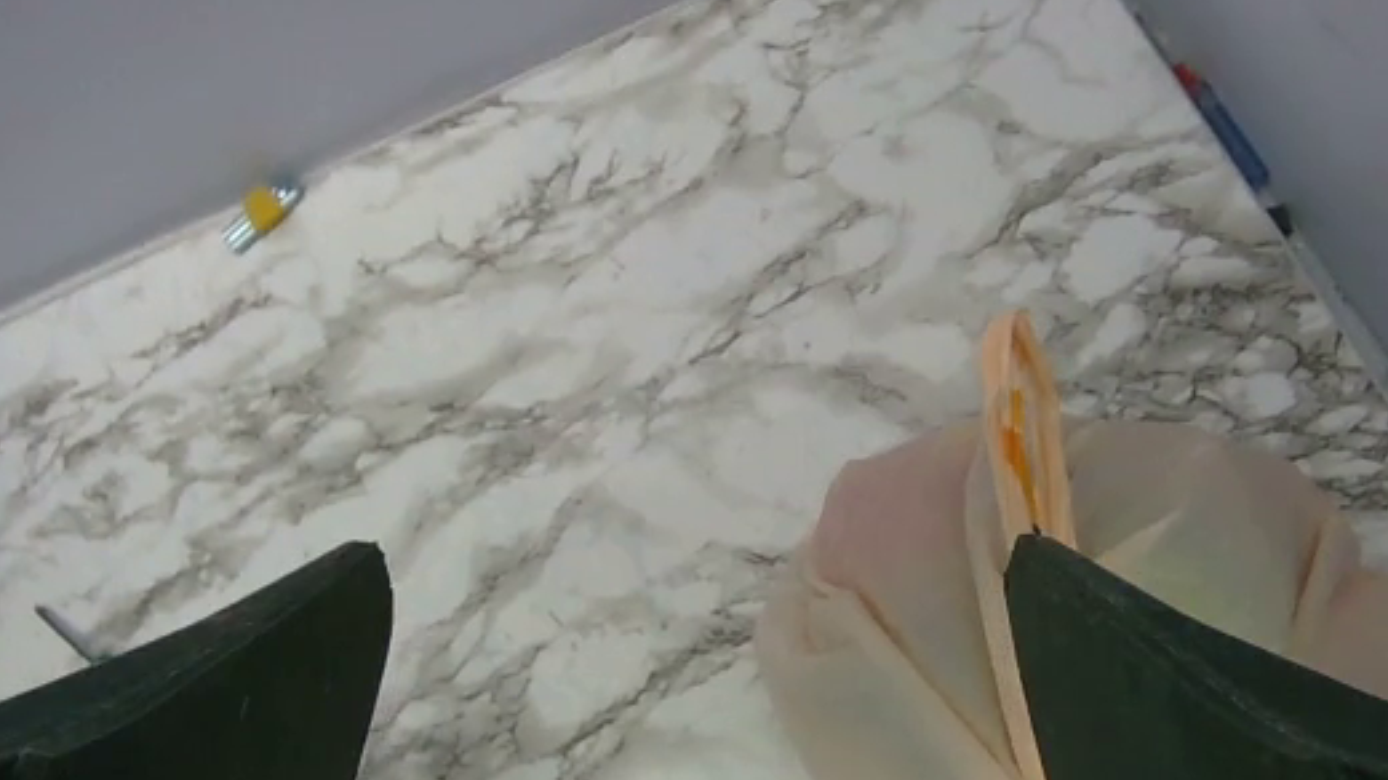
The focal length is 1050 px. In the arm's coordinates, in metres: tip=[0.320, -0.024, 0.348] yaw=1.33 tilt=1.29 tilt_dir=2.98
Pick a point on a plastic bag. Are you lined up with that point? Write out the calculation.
Plastic bag: at (882, 637)
Spot straight below the gripper: (891, 742)
Offset right in the picture ≈ -0.002 m
Offset up in the picture ≈ 0.037 m
Picture right, in the arm's axes = (cos(yaw), sin(yaw)) = (cos(1.33), sin(1.33)) = (0.238, 0.971)
Picture up, in the arm's axes = (-sin(yaw), cos(yaw)) = (-0.971, 0.238)
Move = offset right × picture right + offset up × picture up = -0.002 × (0.238, 0.971) + 0.037 × (-0.971, 0.238) = (-0.036, 0.007) m
Goal = tip + move = (0.320, -0.024) + (-0.036, 0.007) = (0.284, -0.017) m
Length of the move = √((-0.036)² + 0.007²) = 0.037 m
Lined up (within 0.02 m)? 0.037 ≥ 0.02, so no
